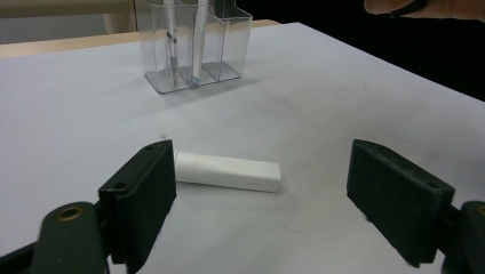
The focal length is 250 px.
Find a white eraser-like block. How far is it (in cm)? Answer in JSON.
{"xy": [207, 169], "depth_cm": 19.7}
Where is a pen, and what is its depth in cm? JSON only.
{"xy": [200, 16], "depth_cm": 26.6}
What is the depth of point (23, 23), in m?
1.664
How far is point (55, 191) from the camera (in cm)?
18.4
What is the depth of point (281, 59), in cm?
44.2
